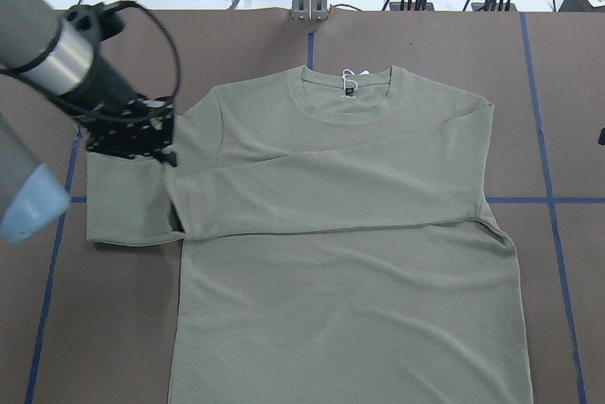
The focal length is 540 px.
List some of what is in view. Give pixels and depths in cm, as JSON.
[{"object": "white shirt neck tag", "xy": [349, 85], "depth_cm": 97.5}, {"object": "aluminium frame post", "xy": [310, 2], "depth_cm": 99.2}]
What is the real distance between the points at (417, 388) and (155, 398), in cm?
37.9
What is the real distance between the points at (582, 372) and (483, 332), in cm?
15.3
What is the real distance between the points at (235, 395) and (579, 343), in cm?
51.8
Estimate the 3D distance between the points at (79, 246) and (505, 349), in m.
0.677
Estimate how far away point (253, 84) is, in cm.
97.5
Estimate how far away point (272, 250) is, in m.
0.861
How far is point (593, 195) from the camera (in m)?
0.904
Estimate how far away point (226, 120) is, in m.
0.940
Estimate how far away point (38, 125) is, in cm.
94.1
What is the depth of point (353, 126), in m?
0.945
